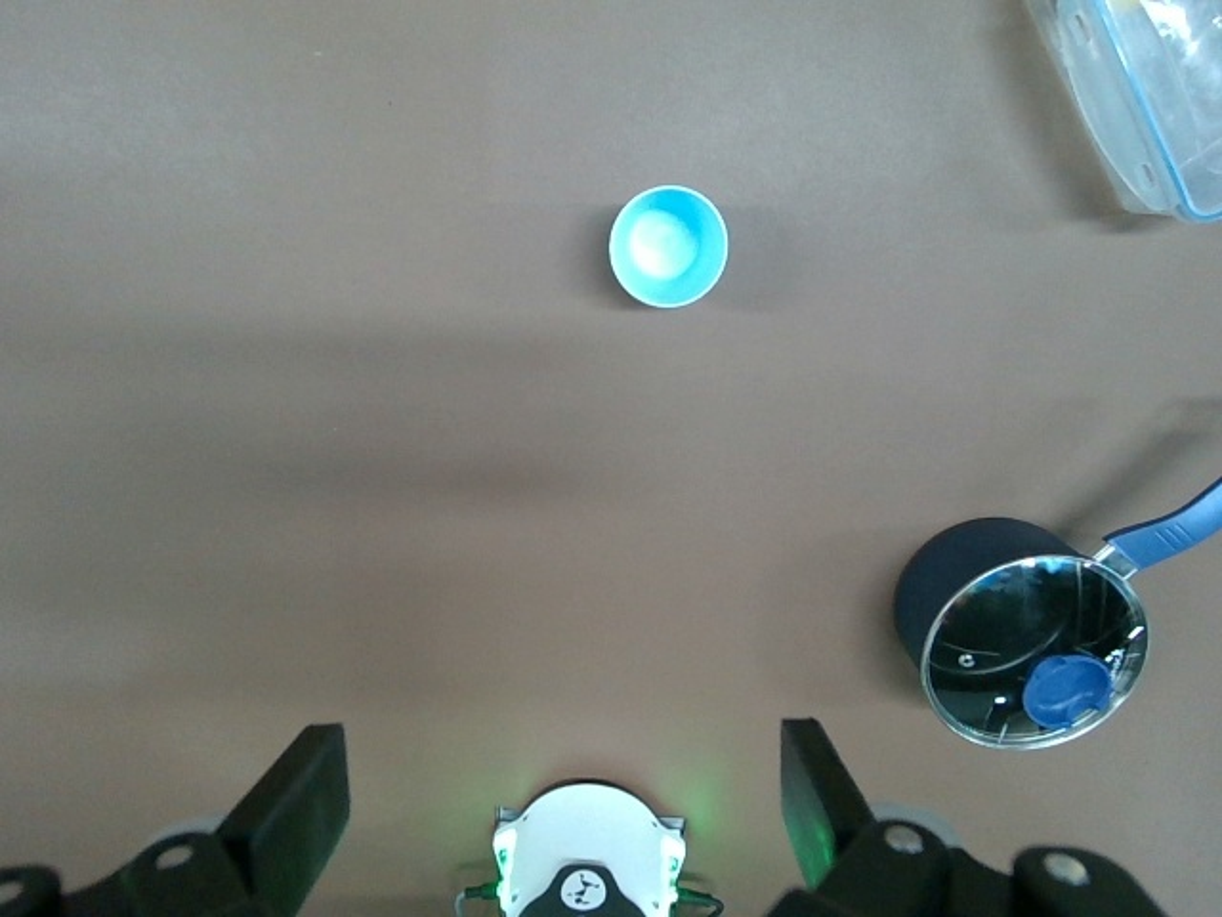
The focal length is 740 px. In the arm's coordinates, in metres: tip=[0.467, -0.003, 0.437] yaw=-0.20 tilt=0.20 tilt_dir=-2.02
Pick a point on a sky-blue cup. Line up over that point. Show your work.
Sky-blue cup: at (669, 234)
Spot straight below the gripper: (622, 367)
Offset right in the image ~ 0.036 m
Offset up in the image ~ 0.101 m
Image right, in the arm's axes = (cos(yaw), sin(yaw)) = (cos(-0.20), sin(-0.20)) = (0.980, -0.199)
Image up, in the arm's axes = (-sin(yaw), cos(yaw)) = (0.199, 0.980)
Move = offset right * image right + offset up * image up = 0.036 * (0.980, -0.199) + 0.101 * (0.199, 0.980) = (0.055, 0.092) m
Goal = tip + move = (0.467, -0.003) + (0.055, 0.092) = (0.522, 0.089) m
Length of the move = sqrt(0.055**2 + 0.092**2) = 0.107 m
Lined up before the move (within 0.02 m)? 0.107 >= 0.02, so no
